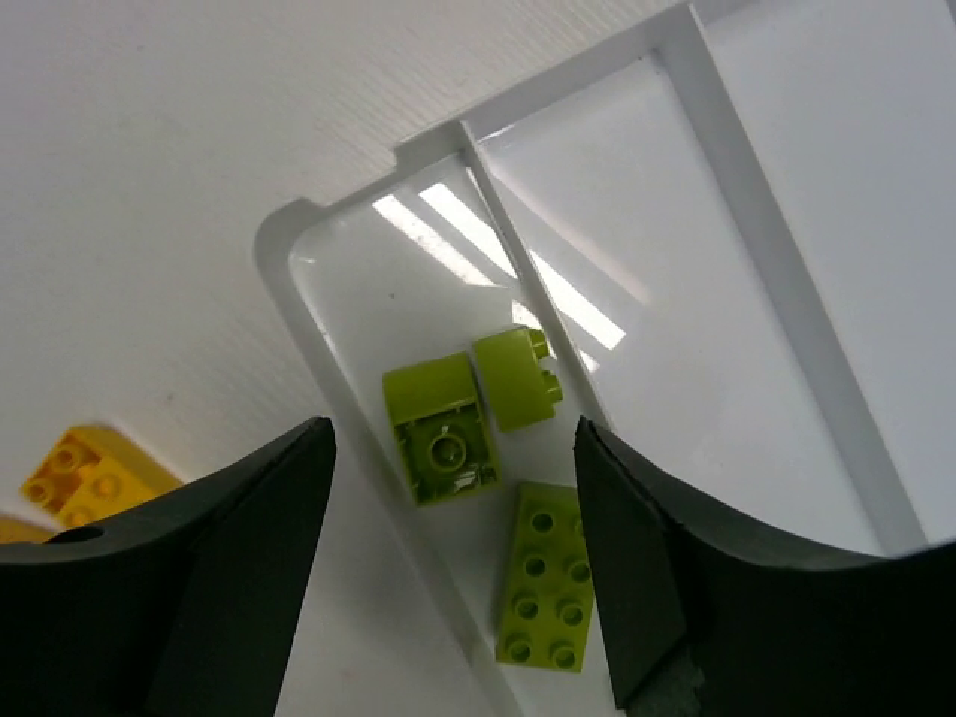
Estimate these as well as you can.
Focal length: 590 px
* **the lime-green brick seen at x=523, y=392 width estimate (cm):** 1.9
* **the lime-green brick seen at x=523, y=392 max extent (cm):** 3.1
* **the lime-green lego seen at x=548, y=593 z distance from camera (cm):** 20.9
